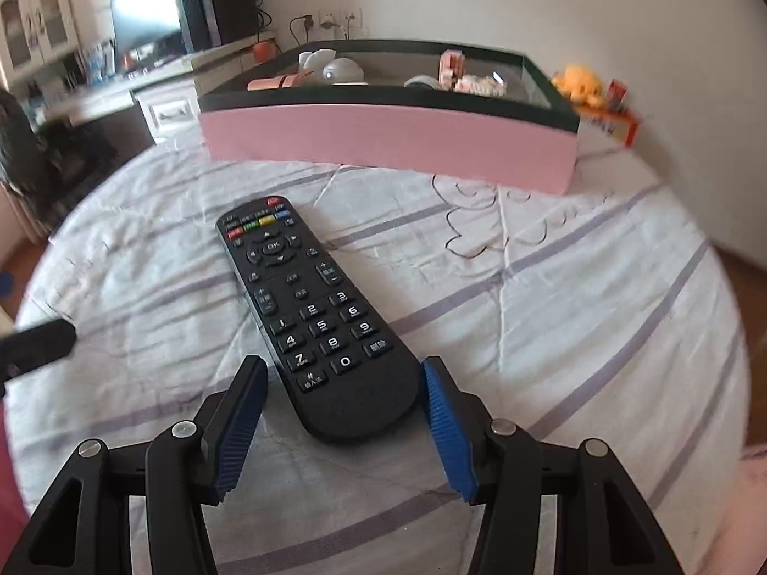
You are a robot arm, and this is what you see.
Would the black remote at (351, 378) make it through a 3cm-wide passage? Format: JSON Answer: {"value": false}
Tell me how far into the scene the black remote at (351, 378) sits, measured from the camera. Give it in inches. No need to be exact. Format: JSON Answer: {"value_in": 4}
